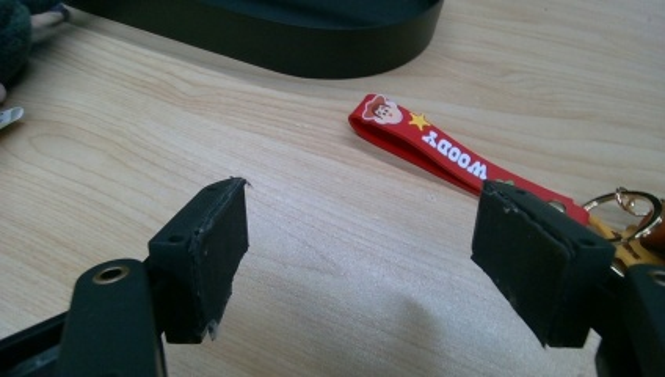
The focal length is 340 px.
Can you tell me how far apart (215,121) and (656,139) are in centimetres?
22.8

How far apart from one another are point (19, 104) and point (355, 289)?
184 millimetres

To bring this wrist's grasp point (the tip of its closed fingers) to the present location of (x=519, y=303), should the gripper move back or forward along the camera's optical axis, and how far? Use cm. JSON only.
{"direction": "back", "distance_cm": 3.5}

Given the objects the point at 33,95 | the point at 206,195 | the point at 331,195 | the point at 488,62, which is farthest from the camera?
the point at 488,62

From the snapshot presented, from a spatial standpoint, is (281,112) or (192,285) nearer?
(192,285)

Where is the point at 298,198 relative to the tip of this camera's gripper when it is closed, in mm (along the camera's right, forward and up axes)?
(-23, 31, 2)

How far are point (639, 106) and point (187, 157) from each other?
9.68 inches

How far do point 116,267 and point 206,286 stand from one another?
17 millimetres

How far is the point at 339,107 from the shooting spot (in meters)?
0.177

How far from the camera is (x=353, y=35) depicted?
0.555 ft

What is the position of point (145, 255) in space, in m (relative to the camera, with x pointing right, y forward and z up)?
(-0.069, 0.125, -0.025)

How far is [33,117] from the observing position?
0.162 meters

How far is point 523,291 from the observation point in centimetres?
7.6

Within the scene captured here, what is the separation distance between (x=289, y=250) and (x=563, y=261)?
89 mm

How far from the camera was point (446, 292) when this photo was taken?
124 mm

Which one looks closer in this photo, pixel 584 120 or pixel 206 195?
pixel 206 195

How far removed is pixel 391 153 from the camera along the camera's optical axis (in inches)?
6.33

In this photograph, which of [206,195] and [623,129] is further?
[623,129]

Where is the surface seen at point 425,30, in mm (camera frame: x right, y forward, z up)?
(54, 194, 90)

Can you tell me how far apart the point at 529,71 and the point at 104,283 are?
0.768ft

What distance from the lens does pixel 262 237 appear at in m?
0.132

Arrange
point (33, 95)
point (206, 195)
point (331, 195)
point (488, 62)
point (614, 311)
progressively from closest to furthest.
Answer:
point (614, 311) < point (206, 195) < point (331, 195) < point (33, 95) < point (488, 62)

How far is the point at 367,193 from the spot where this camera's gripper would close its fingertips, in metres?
0.036

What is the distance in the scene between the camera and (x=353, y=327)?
0.115 meters

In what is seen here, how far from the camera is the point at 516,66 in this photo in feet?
0.683

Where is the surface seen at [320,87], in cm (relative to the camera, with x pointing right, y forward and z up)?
(-0.6, 18.6, 5.5)

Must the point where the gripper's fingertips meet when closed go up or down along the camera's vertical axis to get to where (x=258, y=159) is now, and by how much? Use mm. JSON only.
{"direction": "up", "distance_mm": 20}
